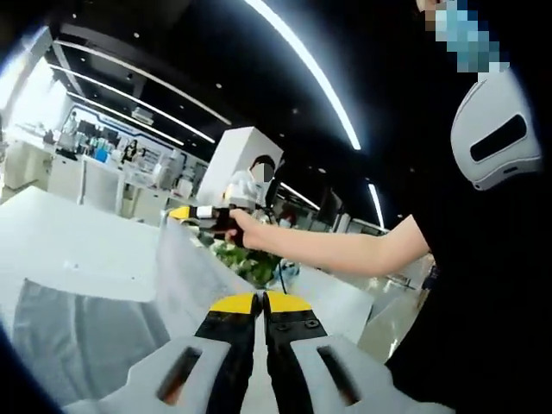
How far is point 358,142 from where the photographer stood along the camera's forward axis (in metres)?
2.35

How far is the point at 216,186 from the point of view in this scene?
353.6 cm

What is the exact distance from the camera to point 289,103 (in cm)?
252.5

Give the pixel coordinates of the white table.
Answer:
[69,246]

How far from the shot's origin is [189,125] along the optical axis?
4.49 meters

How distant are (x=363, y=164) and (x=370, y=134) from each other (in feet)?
3.45

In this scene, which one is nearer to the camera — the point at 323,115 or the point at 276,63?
the point at 276,63

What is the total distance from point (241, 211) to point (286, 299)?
27.3 cm

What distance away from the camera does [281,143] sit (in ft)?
12.81

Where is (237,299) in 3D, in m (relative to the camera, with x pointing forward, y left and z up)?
(0.096, 0.017, -0.052)

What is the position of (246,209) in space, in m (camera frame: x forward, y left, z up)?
(0.375, 0.043, 0.000)

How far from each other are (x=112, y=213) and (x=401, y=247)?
141.5cm

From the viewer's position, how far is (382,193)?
3.97 metres

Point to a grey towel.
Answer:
[185,276]

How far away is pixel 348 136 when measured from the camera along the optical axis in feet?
7.58

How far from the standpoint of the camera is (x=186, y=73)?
230.8 cm

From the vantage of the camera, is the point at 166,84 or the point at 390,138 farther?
the point at 166,84

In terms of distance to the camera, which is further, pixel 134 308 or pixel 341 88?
pixel 341 88

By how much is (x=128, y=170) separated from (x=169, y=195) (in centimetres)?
97.6
